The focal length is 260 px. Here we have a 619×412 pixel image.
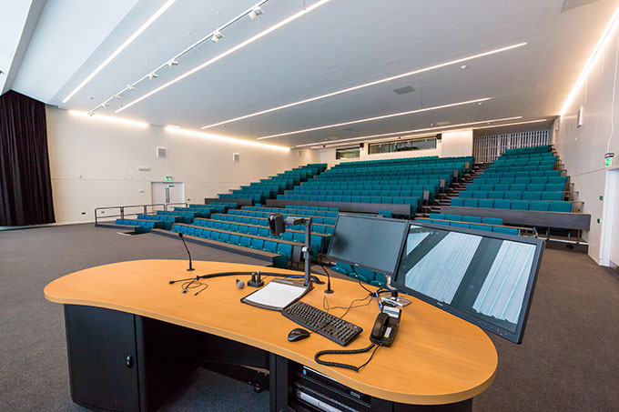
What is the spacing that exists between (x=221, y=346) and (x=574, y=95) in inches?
401

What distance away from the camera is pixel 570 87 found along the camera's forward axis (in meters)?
6.91

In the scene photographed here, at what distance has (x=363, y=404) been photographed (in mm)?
1017

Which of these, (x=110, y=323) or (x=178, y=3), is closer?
(x=110, y=323)

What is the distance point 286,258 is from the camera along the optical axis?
3.95 m

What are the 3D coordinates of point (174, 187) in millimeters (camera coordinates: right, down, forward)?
(-6025, -811, 11648)

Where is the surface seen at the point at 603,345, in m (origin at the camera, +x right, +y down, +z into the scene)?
(2.47, 1.17, 2.20)

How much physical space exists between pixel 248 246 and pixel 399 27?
4642 millimetres

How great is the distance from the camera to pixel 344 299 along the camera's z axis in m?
1.43

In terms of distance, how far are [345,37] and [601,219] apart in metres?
5.36

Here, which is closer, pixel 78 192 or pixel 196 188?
pixel 78 192

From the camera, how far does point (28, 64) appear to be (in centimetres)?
586

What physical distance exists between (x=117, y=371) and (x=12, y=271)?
4.27 m

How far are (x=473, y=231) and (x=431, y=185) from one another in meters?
7.91

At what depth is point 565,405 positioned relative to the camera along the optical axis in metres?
1.61

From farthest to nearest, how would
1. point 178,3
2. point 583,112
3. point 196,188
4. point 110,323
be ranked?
point 196,188 > point 583,112 > point 178,3 > point 110,323

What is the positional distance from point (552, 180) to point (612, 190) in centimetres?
312

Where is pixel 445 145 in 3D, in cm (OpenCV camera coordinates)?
(651, -287, 1250)

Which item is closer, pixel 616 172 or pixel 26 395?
pixel 26 395

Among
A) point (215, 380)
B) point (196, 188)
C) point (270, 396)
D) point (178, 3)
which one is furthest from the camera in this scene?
point (196, 188)

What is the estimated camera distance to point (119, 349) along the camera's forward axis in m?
1.50

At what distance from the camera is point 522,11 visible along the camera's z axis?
13.0 feet

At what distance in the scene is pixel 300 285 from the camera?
5.31 feet
